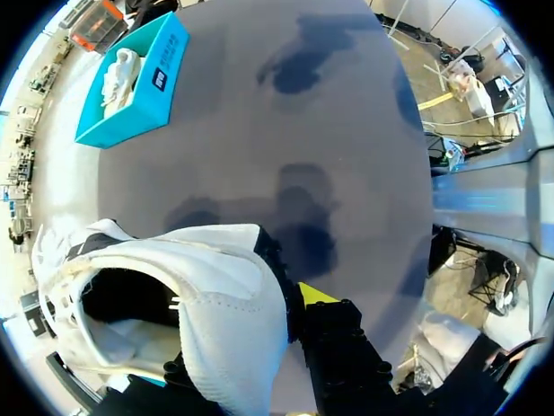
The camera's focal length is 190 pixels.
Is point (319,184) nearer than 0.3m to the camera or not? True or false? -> false
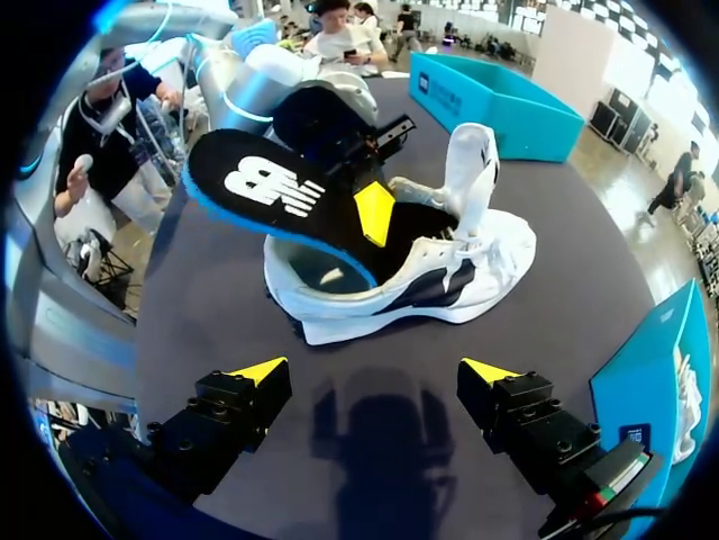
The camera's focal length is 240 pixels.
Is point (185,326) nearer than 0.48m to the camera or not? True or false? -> true
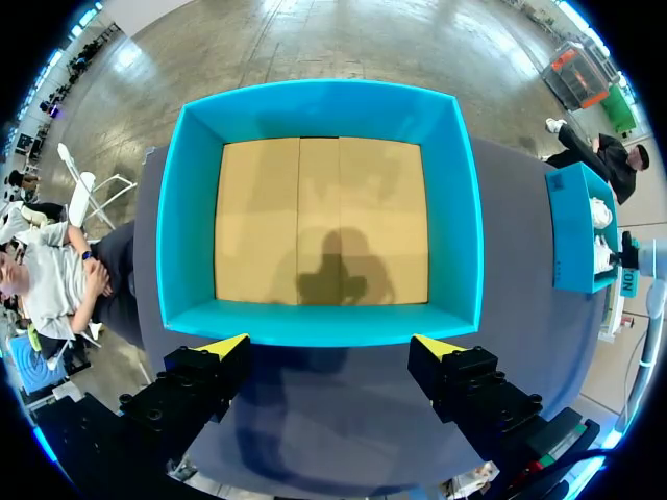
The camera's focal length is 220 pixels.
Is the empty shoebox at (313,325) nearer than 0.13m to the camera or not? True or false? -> false
